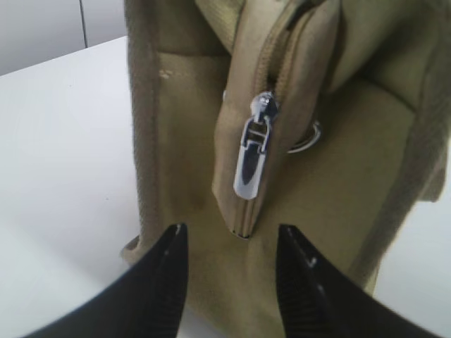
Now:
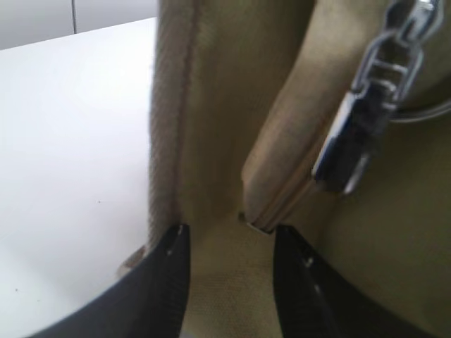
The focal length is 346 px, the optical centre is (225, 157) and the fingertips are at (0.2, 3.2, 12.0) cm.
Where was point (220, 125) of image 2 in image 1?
[183, 151]
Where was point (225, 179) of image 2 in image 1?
[192, 185]
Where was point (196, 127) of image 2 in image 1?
[166, 153]
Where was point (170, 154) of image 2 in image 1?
[150, 176]
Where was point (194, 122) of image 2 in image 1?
[163, 150]
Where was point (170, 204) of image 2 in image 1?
[154, 209]
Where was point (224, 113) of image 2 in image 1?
[185, 143]
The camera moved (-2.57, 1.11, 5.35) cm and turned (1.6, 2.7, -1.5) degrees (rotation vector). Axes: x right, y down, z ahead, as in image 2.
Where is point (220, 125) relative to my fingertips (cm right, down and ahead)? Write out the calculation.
In image 1: (183, 151)
Lens distortion: small
Without the rotation = (183, 151) rotated by (-1.6, -2.7, 1.5) degrees = (166, 159)
Disparity in x = 166 - 220 = -54 px
Pixels from centre = 166 - 225 = -59 px
Depth = (focal length * move right - pixels from centre * move ahead) / disparity = (346 * (-2.57) - (-59) * 5.35) / (-54) = (-889.22 - (-315.65)) / (-54) = -573.57 / (-54) = 10.6 cm
Right of the camera = (x - centre x) * depth / focal length = (220 - 225) * 10.6 / 346 = -0.2 cm
Down from the camera = (y - centre y) * depth / focal length = (125 - 157) * 10.6 / 346 = -1.0 cm
From the fingertips = (right, down, depth) - fingertips = (-0.2, -1.0, 10.6) - (0.2, 3.2, 12.0) = (-0.4, -4.2, -1.4) cm
Between the fingers? no
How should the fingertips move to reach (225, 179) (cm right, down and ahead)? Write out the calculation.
In image 1: (192, 185)
Lens distortion: small
Without the rotation = (192, 185) rotated by (-1.6, -2.7, 1.5) degrees = (174, 194)
Disparity in x = 174 - 225 = -51 px
Pixels from centre = 174 - 225 = -51 px
Depth = (focal length * move right - pixels from centre * move ahead) / disparity = (346 * (-2.57) - (-51) * 5.35) / (-51) = (-889.22 - (-272.85)) / (-51) = -616.37 / (-51) = 12.1 cm
Right of the camera = (x - centre x) * depth / focal length = (225 - 225) * 12.1 / 346 = 0.0 cm
Down from the camera = (y - centre y) * depth / focal length = (179 - 157) * 12.1 / 346 = 0.8 cm
From the fingertips = (right, down, depth) - fingertips = (0.0, 0.8, 12.1) - (0.2, 3.2, 12.0) = (-0.2, -2.4, 0.1) cm
Between the fingers? no
